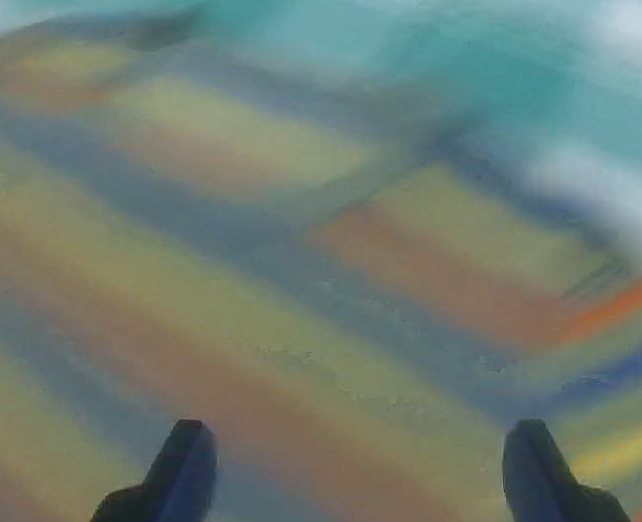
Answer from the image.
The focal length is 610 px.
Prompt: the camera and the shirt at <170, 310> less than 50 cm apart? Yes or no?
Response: Yes

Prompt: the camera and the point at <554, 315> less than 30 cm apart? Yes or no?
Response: Yes

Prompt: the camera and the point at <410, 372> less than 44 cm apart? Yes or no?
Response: Yes

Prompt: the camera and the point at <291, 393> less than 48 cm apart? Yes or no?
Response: Yes

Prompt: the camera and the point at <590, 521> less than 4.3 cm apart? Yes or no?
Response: No

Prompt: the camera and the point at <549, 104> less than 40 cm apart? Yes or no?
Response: Yes

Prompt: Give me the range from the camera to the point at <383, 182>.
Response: 25.2 cm

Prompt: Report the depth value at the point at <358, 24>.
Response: 31.6 cm

